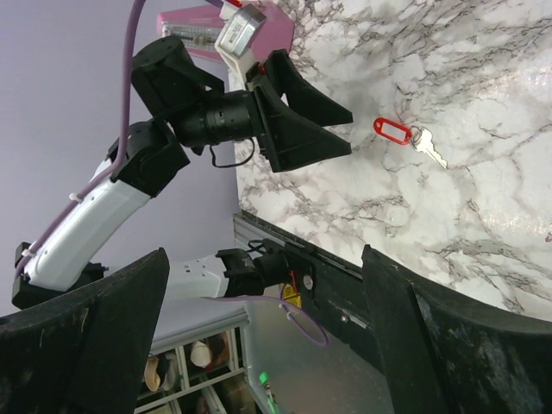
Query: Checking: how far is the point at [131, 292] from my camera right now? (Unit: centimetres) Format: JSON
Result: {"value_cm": 11.0}
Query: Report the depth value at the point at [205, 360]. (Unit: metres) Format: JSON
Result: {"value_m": 2.493}
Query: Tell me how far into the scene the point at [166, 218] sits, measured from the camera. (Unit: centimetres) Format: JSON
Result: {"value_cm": 84.8}
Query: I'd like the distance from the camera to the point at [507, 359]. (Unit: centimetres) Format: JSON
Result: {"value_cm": 5.5}
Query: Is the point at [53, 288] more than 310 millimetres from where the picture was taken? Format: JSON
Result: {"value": true}
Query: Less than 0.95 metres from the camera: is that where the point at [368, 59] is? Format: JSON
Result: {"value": true}
